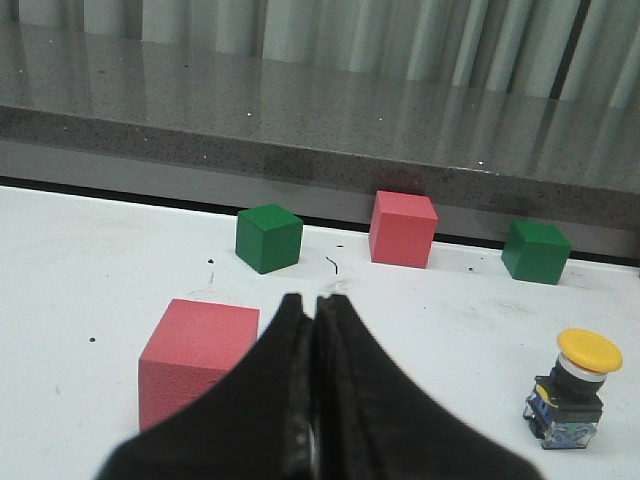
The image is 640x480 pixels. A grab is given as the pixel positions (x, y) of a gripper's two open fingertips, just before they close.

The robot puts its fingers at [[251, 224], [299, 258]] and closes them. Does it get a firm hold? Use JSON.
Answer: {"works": true}

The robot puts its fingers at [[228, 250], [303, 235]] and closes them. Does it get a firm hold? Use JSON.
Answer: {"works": true}

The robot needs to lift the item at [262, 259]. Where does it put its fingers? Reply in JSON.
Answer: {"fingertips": [[222, 245], [307, 239]]}

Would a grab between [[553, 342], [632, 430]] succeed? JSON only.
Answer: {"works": true}

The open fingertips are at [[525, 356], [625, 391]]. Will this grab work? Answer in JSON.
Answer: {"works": true}

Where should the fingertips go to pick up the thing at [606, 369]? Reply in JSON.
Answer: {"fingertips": [[516, 361], [635, 404]]}

